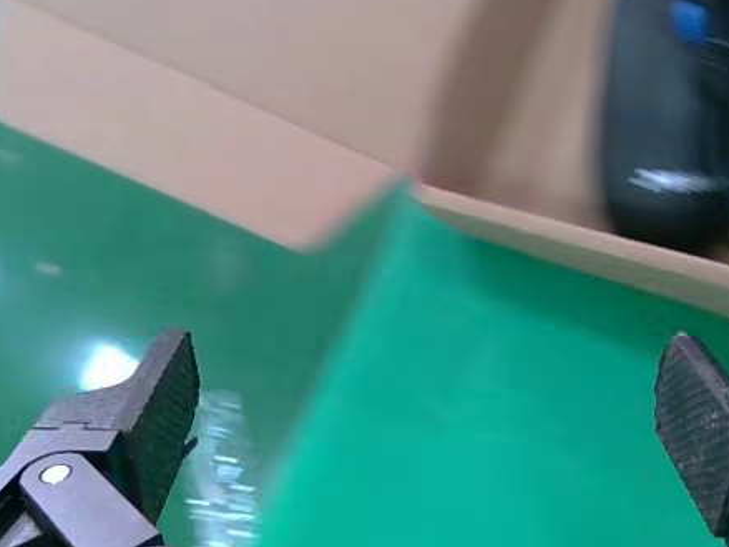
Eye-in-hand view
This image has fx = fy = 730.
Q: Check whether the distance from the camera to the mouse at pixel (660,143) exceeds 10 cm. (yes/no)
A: Yes
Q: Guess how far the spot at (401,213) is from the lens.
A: 34.0 cm
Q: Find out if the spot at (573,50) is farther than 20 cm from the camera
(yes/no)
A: Yes
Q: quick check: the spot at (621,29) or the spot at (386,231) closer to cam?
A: The spot at (621,29)
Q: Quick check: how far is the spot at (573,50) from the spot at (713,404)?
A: 23.7 cm
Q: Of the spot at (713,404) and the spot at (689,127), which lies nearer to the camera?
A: The spot at (713,404)
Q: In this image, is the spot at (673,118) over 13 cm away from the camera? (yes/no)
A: Yes
